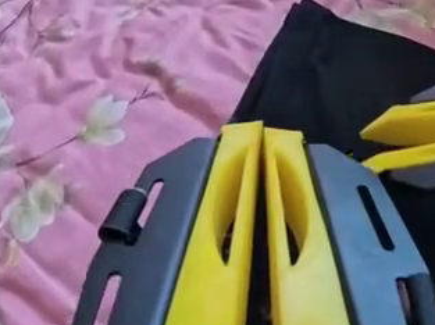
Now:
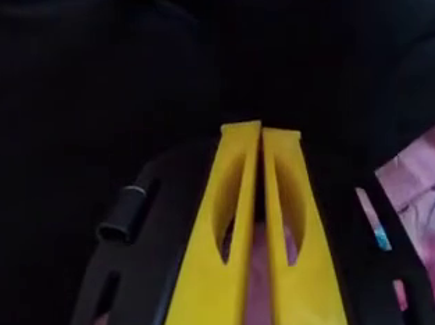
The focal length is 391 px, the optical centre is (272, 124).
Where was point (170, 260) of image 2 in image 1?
on the gripper
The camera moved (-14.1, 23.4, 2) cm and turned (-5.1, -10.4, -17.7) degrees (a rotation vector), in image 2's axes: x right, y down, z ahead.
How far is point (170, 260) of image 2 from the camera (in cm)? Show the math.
In image 1: it moves with the camera, so can't triangulate
Depth by eye ≈ 7.7 cm
